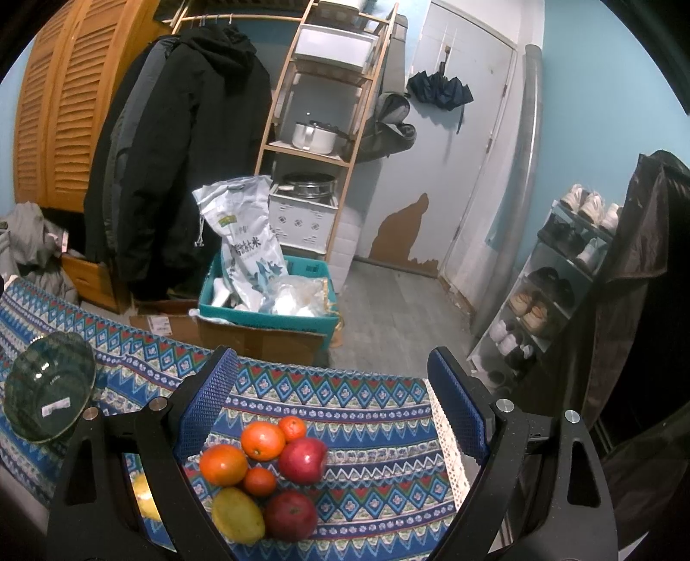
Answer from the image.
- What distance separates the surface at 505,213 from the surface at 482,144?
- roughly 1.6 ft
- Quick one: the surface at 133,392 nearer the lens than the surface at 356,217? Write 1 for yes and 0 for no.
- 1
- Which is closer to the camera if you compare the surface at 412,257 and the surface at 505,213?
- It's the surface at 505,213.
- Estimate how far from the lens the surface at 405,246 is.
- Approximately 5.9 ft.
